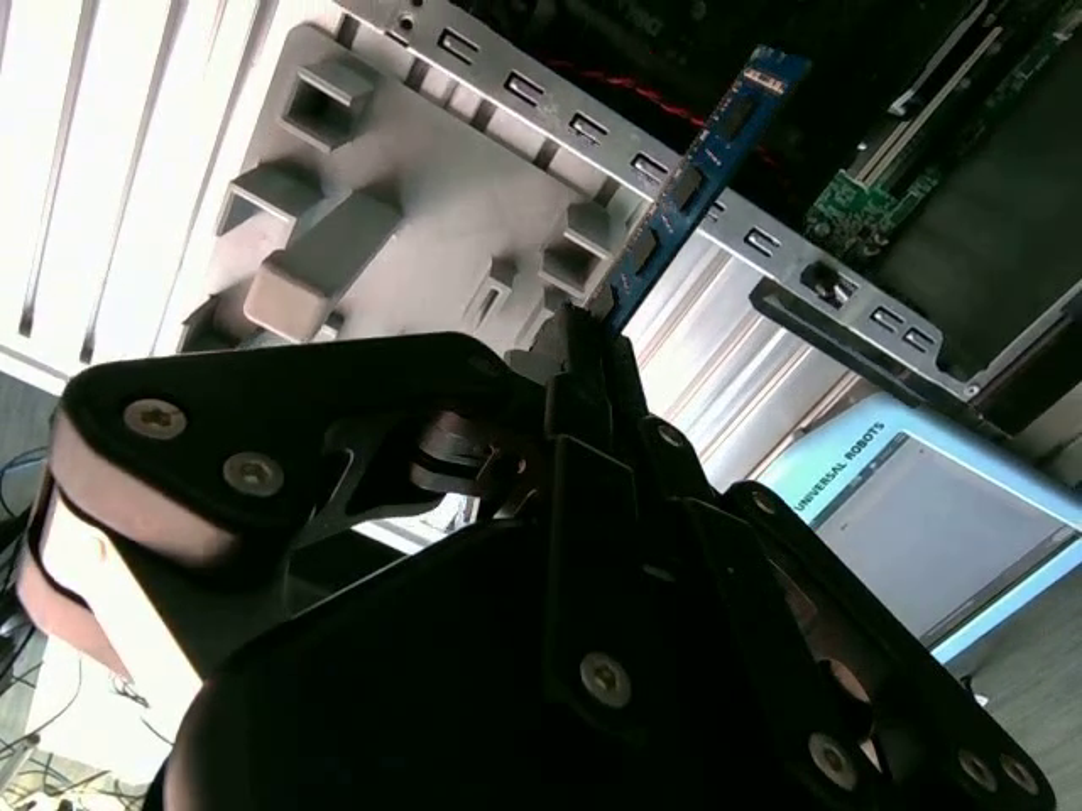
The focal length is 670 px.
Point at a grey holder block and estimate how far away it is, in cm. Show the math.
Location: (301, 279)
Opposite edges: (294, 243), (351, 286)
Size in pixels = sqrt((351 - 294)^2 + (286 - 243)^2) = 71 px
True size ≈ 2.9 cm
Distance = focal length * true size / size in pixels = 670 * 2.9 / 71 = 27.4 cm
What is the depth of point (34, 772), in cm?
212.5
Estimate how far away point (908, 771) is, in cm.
8.7
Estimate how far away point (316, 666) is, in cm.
6.2
